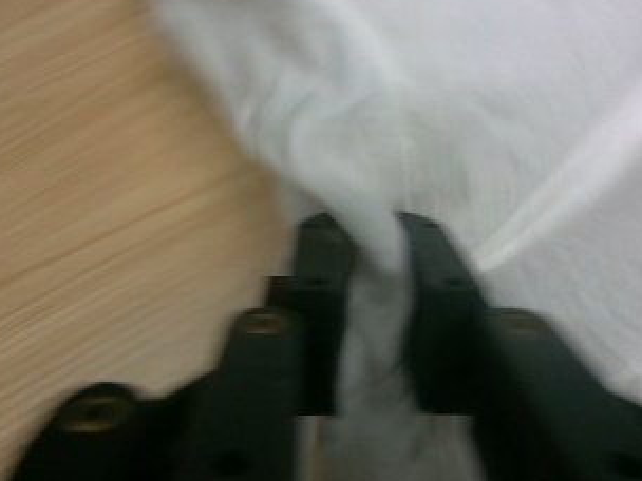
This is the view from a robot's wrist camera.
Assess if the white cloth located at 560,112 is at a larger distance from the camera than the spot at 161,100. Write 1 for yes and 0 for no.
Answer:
0
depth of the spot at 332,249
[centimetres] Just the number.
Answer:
8.7
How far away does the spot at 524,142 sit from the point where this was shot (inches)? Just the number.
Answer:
4.6
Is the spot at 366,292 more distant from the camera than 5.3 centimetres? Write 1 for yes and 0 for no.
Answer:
1
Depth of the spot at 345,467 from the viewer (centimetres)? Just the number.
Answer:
8.3
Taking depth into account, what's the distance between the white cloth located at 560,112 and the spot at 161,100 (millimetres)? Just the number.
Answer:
123
